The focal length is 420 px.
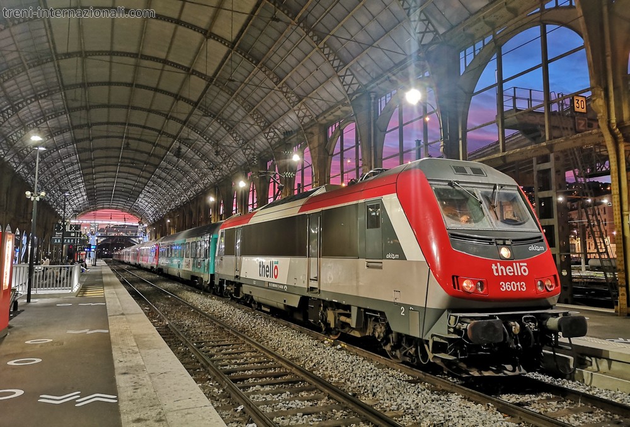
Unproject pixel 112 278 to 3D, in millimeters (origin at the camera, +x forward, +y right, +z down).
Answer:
(33688, -16405, 5230)

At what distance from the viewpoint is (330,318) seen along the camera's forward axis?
938cm

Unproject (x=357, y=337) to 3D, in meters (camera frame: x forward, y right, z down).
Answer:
(10.13, 1.04, 3.03)

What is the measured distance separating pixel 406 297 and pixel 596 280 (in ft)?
51.4

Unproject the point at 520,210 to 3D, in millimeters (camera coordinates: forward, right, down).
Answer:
(7164, 3543, -60)

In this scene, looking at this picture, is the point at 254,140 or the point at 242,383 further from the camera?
the point at 254,140

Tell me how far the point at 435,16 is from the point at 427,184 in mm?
13597

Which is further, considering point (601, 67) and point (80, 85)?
point (80, 85)

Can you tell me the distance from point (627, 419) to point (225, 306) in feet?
44.8

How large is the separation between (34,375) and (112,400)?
7.06 ft

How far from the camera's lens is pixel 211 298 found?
19.8 m

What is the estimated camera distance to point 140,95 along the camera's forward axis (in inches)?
1396

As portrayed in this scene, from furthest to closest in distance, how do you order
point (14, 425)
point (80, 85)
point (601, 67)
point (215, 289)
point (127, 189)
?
1. point (127, 189)
2. point (80, 85)
3. point (215, 289)
4. point (601, 67)
5. point (14, 425)

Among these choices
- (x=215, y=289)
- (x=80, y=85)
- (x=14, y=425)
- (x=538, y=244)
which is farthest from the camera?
(x=80, y=85)

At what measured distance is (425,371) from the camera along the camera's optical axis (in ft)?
23.6

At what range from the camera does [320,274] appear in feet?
31.4

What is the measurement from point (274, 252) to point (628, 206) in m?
10.3

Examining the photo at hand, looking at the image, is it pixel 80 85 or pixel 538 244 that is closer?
pixel 538 244

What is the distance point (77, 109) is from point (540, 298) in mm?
38592

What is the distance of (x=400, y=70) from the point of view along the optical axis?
2036 cm

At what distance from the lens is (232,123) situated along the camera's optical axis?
3556cm

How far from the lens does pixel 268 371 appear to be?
7527 mm

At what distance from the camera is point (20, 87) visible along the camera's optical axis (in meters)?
29.3
